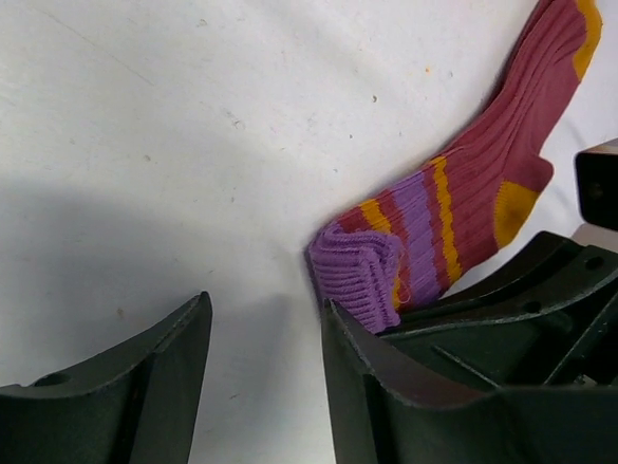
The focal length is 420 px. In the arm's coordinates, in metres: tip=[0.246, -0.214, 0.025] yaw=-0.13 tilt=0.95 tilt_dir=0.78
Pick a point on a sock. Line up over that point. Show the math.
Sock: pixel (398, 248)
Where the gripper would land: (238, 295)
Gap right in the image ≈ 0.075 m
Gap up in the image ≈ 0.014 m
Image right, in the arm's axes = (cos(yaw), sin(yaw)) = (cos(-0.13), sin(-0.13)) = (0.992, -0.130)
Image up, in the arm's axes = (-sin(yaw), cos(yaw)) = (0.130, 0.992)
Move = gap right × image right + gap up × image up = 0.075 × (0.992, -0.130) + 0.014 × (0.130, 0.992) = (0.076, 0.004) m
Target = tip + move = (0.246, -0.214) + (0.076, 0.004) = (0.322, -0.210) m
Distance to move = √(0.076² + 0.004²) = 0.076 m
Lined up before moving (within 0.02 m)? 0.076 ≥ 0.02, so no
